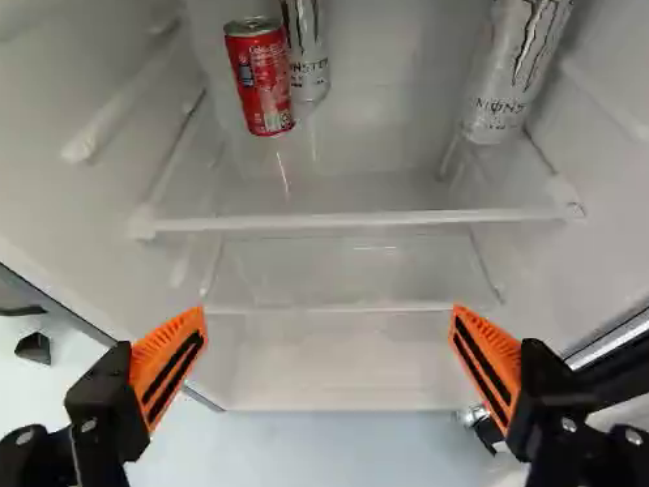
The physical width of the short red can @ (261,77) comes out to 0.055 meters.
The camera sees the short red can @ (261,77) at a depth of 0.298 meters.
